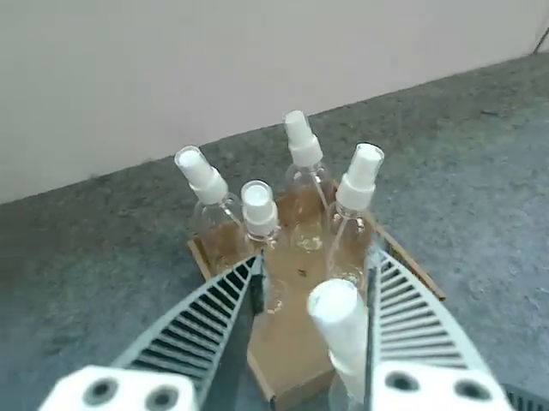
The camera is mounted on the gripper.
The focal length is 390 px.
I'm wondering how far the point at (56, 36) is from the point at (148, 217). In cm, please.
19.0

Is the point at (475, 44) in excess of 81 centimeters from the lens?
no

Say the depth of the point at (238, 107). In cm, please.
47.3

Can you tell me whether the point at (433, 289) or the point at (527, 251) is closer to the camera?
point at (433, 289)

